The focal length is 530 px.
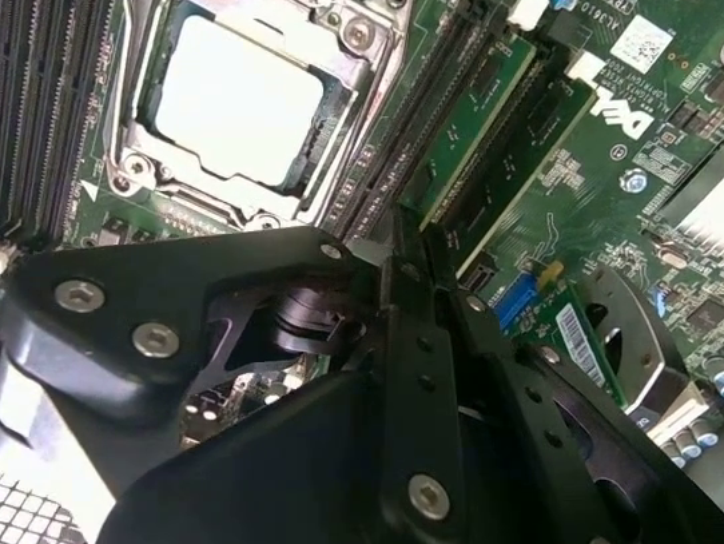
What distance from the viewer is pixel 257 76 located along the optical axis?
151mm

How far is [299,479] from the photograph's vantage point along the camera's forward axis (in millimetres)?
69

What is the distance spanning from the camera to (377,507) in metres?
0.063

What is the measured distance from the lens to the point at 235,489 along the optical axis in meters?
0.064

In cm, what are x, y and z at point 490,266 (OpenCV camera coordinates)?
(4.5, -0.2, 18.5)

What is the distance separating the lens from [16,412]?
76mm

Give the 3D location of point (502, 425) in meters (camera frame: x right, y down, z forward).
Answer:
(0.024, 0.026, 0.090)

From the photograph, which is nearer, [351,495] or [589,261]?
[351,495]

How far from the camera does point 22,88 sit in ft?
0.546

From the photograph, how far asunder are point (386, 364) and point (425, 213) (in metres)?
0.082

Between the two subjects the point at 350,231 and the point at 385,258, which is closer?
the point at 385,258

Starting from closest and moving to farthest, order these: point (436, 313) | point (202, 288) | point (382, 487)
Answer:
point (382, 487)
point (202, 288)
point (436, 313)

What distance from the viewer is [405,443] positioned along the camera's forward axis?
0.237ft

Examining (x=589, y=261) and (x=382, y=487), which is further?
(x=589, y=261)

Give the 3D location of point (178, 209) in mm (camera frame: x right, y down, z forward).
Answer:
(-64, -22, 185)

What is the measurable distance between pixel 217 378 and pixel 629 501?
79mm

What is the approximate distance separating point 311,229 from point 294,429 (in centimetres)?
5.9

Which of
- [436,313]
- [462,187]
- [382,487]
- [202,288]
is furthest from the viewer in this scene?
[462,187]

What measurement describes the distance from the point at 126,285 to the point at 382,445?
0.046 m

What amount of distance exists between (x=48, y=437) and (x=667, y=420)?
8.35 inches

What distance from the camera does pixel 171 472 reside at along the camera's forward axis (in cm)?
6.2

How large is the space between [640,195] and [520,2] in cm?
8.0

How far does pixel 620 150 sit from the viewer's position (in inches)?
6.39
